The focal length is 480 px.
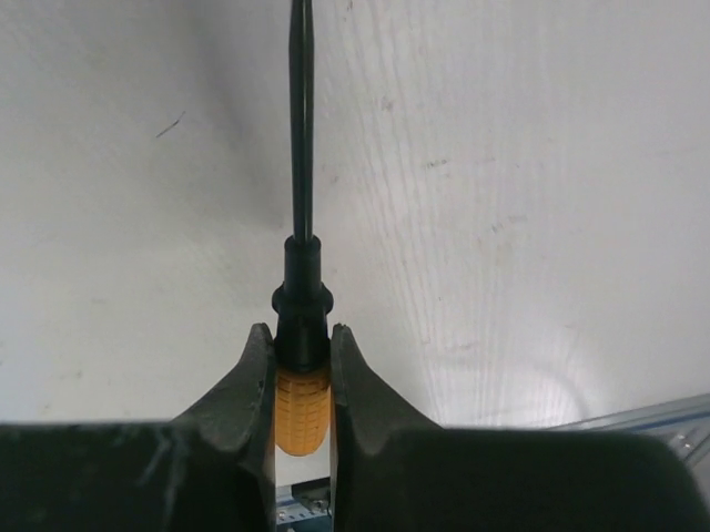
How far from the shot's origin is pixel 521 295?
0.246 meters

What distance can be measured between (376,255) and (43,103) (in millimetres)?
130

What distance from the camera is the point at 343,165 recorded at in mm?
165

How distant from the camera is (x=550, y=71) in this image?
0.502ft

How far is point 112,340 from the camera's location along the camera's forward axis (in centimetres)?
21.6

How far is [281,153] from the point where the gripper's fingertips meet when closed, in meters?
0.057

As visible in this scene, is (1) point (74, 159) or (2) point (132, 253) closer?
(1) point (74, 159)

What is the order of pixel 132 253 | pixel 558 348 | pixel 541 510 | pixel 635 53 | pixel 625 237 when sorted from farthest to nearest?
1. pixel 558 348
2. pixel 625 237
3. pixel 132 253
4. pixel 635 53
5. pixel 541 510

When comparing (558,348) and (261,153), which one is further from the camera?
(558,348)

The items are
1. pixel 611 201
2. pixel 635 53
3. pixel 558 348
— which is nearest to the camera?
pixel 635 53

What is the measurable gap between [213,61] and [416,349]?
0.188 meters

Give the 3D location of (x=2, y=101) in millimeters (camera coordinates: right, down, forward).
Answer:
(-99, -46, 125)

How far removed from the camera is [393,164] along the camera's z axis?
0.553ft

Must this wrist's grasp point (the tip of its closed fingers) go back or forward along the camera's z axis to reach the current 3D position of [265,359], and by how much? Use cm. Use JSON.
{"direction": "back", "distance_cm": 4.5}

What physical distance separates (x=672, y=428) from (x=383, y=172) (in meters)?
0.418

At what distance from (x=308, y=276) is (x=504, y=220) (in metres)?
0.108

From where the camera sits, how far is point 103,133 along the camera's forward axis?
13.8cm

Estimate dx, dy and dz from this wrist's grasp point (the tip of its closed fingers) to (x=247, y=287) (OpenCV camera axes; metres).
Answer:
(-0.032, -0.010, 0.056)

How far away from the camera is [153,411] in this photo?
275mm

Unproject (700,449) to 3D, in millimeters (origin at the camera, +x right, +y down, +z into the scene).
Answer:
(331, 177, 488)

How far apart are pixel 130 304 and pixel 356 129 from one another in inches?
4.85

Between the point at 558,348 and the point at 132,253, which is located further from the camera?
the point at 558,348

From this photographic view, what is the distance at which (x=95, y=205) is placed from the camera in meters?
0.157

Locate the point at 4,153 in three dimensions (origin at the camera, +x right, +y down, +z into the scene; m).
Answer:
(-0.107, -0.034, 0.136)

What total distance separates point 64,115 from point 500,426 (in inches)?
5.76

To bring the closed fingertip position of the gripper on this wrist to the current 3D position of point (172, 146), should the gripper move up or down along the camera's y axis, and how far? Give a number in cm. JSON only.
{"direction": "up", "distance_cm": 5.7}

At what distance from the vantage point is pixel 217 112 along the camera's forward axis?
141 millimetres
